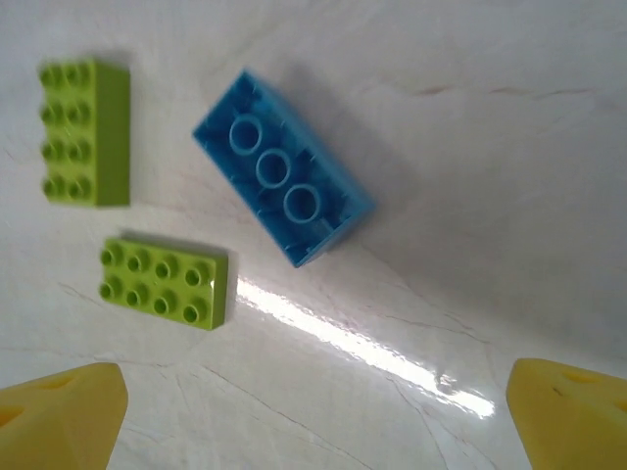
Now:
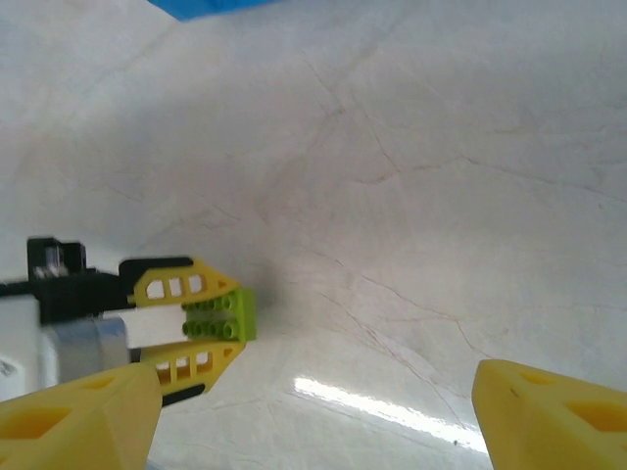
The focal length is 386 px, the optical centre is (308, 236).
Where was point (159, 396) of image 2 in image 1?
on the gripper
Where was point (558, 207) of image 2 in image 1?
out of view
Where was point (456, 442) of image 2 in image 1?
out of view
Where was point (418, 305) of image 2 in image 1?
[432, 306]
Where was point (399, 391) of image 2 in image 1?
[369, 408]
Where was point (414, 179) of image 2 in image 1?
[487, 111]
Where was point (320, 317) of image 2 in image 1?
[276, 283]
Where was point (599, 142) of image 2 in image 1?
out of view
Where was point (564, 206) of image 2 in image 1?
out of view
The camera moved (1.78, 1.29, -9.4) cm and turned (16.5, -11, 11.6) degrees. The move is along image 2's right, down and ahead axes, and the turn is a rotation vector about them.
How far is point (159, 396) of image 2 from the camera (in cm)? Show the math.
Match in image 1: it moves with the camera, so can't triangulate
Depth by eye ~ 9.5 cm
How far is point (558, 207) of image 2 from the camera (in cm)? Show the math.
Match in image 1: out of view, so can't triangulate
Depth by eye ~ 17.9 cm
